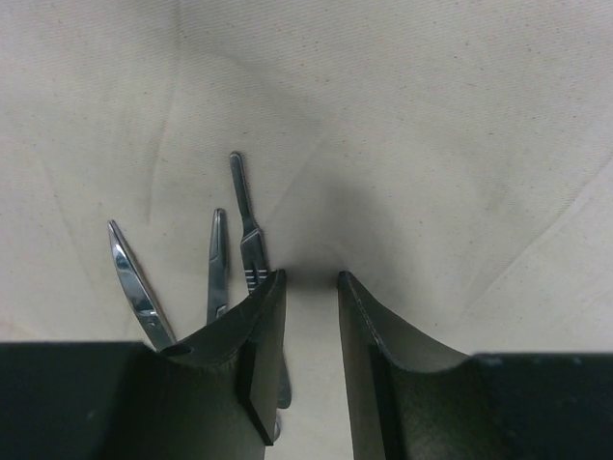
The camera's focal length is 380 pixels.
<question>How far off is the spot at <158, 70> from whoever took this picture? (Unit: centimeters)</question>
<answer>11.3 cm</answer>
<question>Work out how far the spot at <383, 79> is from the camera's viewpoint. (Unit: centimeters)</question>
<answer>10.9 cm</answer>
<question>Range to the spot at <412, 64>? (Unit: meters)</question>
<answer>0.106 m</answer>
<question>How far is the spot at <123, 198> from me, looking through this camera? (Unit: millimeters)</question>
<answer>137 mm</answer>
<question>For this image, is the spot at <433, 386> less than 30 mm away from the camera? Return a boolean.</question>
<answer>false</answer>
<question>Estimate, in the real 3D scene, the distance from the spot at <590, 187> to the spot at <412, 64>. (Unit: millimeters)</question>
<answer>72 mm</answer>
